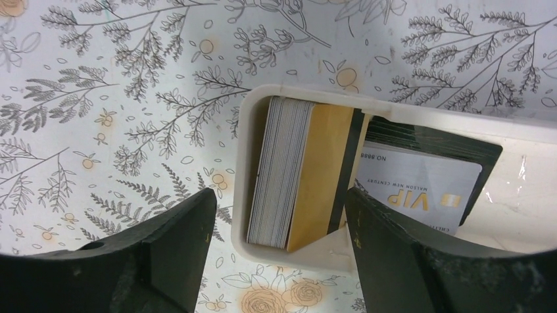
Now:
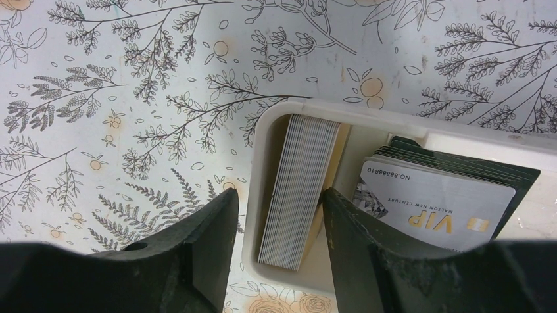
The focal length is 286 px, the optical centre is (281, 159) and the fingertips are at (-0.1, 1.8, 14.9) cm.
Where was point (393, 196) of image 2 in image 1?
[372, 177]
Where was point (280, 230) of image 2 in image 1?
[266, 208]
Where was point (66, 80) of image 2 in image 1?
[58, 82]
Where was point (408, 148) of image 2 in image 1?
[383, 132]
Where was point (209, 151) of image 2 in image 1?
[198, 145]
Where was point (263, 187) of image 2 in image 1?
[248, 171]
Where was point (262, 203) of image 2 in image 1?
[248, 187]
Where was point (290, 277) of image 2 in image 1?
[279, 256]
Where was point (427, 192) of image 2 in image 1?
[402, 171]
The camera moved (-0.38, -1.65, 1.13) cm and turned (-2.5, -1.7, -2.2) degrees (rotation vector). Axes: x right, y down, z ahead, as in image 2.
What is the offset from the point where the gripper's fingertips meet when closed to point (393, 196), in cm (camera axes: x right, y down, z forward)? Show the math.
Match in image 1: (372, 177)
Lens distortion: small
Without the rotation = (372, 177) rotated by (2.5, 1.7, 2.2) degrees = (381, 168)
Disparity in y = 168 - 196 = -28 px
Pixels from centre = 168 - 159 = 9 px
Depth = (focal length × move down - pixels from centre × move ahead) / disparity = (286 × (-1.65) - 9 × 1.13) / (-28) = (-471.9 - 10.17) / (-28) = -482.07 / (-28) = 17.2 cm
Right of the camera = (x - centre x) × depth / focal length = (393 - 281) × 17.2 / 286 = 6.7 cm
Down from the camera = (y - centre y) × depth / focal length = (196 - 159) × 17.2 / 286 = 2.2 cm
Offset = (right, down, depth) - fingertips = (6.7, 2.2, 17.2) - (-0.1, 1.8, 14.9) = (6.8, 0.4, 2.3) cm
Between the fingers? no
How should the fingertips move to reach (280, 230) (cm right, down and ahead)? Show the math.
Match in image 1: (266, 208)
Lens distortion: small
Without the rotation = (266, 208) rotated by (2.5, 1.7, 2.2) degrees = (273, 195)
Disparity in y = 195 - 230 = -35 px
Pixels from centre = 195 - 159 = 36 px
Depth = (focal length × move down - pixels from centre × move ahead) / disparity = (286 × (-1.65) - 36 × 1.13) / (-35) = (-471.9 - 40.68) / (-35) = -512.58 / (-35) = 14.6 cm
Right of the camera = (x - centre x) × depth / focal length = (280 - 281) × 14.6 / 286 = -0.1 cm
Down from the camera = (y - centre y) × depth / focal length = (230 - 159) × 14.6 / 286 = 3.6 cm
Offset = (right, down, depth) - fingertips = (-0.1, 3.6, 14.6) - (-0.1, 1.8, 14.9) = (0.0, 1.8, -0.3) cm
Between the fingers? maybe
